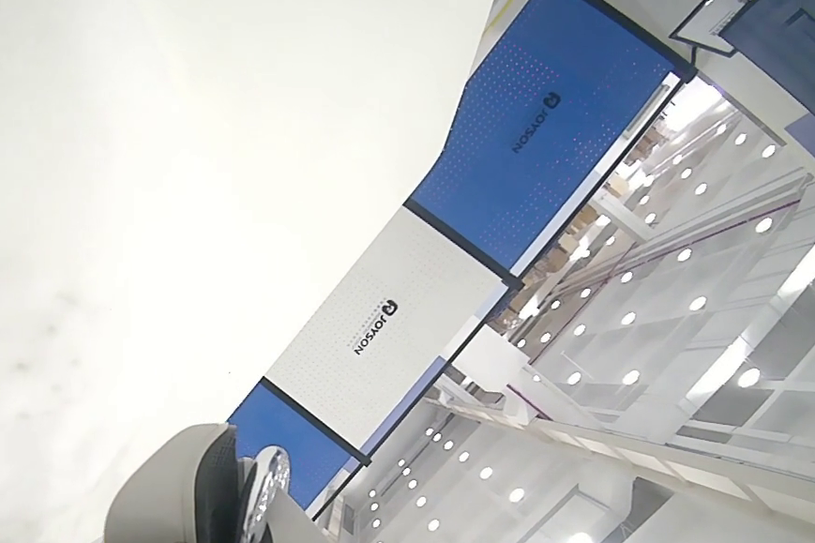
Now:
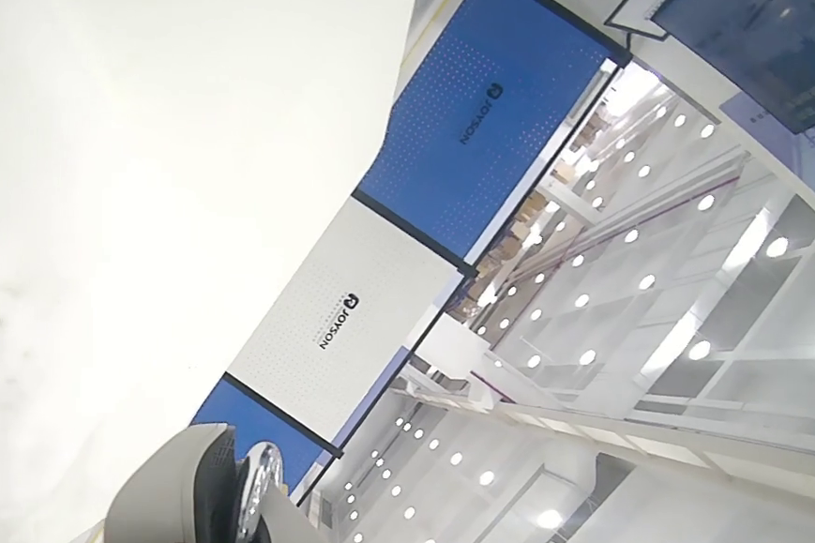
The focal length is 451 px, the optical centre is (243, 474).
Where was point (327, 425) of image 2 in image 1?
[357, 432]
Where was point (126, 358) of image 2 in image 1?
[169, 364]
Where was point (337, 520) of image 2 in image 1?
[358, 527]
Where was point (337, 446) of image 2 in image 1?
[365, 454]
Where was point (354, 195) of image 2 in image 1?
[405, 205]
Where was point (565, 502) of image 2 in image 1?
[598, 525]
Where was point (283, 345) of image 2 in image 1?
[317, 348]
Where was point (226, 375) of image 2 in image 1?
[263, 380]
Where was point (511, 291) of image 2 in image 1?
[555, 304]
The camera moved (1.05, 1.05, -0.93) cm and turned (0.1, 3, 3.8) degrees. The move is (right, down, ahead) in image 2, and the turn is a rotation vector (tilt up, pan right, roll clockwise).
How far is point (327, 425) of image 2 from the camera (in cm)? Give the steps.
Match in image 1: (357, 432)
Lens distortion: small
With the camera's turn undone = (357, 432) rotated by (-0.1, -3, -3.8) degrees = (329, 427)
Shift in x = 329 - 327 = 2 px, too small to triangulate
Estimated depth ≈ 316.4 cm
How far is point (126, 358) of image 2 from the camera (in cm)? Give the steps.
Match in image 1: (169, 364)
Lens distortion: small
With the camera's turn undone = (169, 364) rotated by (-0.1, -3, -3.8) degrees = (137, 370)
Shift in y = 370 - 358 = 12 px
Pixels from centre = 370 - 474 = -104 px
Depth = (focal length × move down - pixels from centre × move ahead) / shift = (451 × 1.05 - (-104) × (-0.93)) / 12 = (473.55 - 96.72) / 12 = 376.83 / 12 = 31.4 cm
